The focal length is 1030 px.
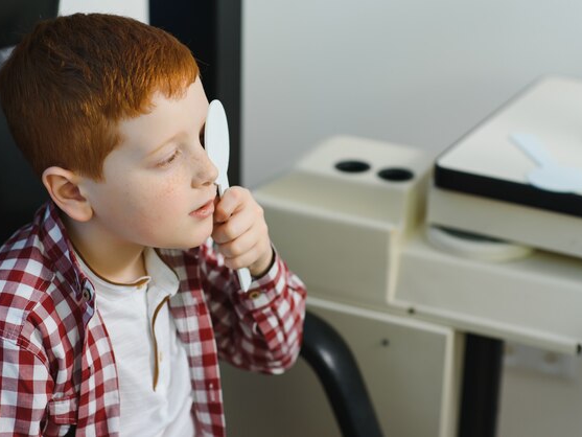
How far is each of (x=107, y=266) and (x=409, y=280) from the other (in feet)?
1.42

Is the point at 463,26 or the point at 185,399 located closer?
the point at 185,399

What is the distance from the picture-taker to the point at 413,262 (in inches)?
46.1

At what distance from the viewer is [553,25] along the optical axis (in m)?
1.50

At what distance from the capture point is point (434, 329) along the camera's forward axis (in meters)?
1.18

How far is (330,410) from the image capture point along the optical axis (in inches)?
50.3

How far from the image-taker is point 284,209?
1.20 m

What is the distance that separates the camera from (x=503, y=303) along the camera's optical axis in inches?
45.0

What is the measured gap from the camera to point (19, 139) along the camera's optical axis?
2.63ft

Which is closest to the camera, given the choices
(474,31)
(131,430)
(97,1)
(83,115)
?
(83,115)

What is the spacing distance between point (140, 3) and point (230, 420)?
55 cm

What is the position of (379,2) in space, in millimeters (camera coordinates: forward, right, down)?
(1590, 137, -333)

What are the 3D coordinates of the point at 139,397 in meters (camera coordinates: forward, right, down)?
(0.91, -0.13, 0.16)

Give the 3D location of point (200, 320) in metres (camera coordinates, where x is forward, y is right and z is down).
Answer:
(0.97, -0.09, 0.10)

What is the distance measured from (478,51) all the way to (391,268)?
52 centimetres

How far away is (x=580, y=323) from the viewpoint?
111 centimetres

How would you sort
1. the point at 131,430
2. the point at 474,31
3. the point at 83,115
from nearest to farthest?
the point at 83,115
the point at 131,430
the point at 474,31

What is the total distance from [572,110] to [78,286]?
2.39 feet

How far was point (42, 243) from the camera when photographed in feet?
2.76

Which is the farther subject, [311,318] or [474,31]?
[474,31]

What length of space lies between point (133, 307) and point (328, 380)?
0.27 meters

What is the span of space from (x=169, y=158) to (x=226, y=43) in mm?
539
